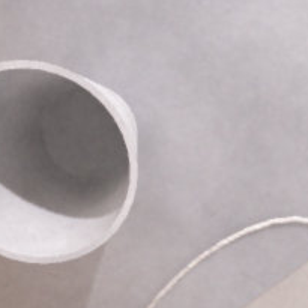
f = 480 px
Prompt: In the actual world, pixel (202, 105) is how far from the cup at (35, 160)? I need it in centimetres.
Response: Around 10 cm.

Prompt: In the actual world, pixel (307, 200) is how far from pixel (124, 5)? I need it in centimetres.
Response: Around 16 cm.

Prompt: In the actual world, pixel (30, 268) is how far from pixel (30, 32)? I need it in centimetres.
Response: Around 15 cm.

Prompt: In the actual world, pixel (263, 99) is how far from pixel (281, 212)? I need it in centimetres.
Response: Around 7 cm.

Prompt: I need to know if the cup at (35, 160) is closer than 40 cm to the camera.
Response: Yep.

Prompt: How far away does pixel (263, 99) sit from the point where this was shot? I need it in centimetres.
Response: Around 29 cm.

